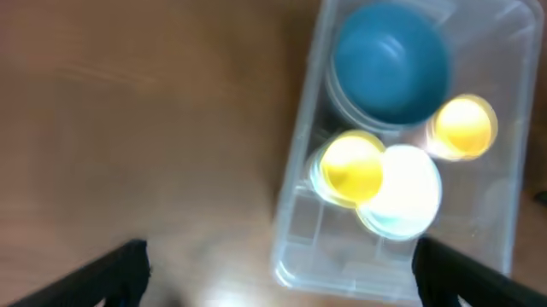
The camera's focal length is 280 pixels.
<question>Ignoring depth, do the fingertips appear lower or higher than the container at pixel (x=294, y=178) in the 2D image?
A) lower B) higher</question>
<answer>A</answer>
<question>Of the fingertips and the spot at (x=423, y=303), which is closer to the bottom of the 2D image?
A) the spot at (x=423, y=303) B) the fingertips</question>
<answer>A</answer>
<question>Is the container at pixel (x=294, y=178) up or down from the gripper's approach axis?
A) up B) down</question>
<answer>B</answer>
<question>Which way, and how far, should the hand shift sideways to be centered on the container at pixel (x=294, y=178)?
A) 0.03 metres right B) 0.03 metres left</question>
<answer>A</answer>
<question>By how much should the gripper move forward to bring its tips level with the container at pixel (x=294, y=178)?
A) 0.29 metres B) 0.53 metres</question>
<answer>A</answer>
